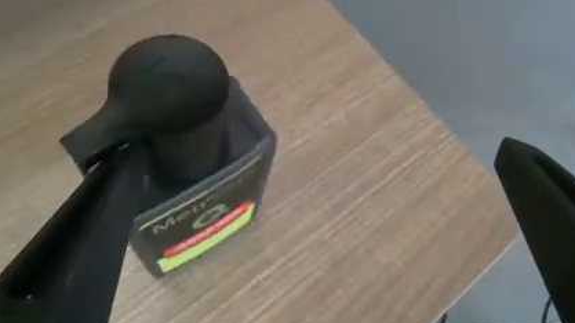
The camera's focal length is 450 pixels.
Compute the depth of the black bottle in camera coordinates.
114 mm
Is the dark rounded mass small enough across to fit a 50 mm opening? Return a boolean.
true
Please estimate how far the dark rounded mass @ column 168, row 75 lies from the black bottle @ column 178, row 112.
10 mm
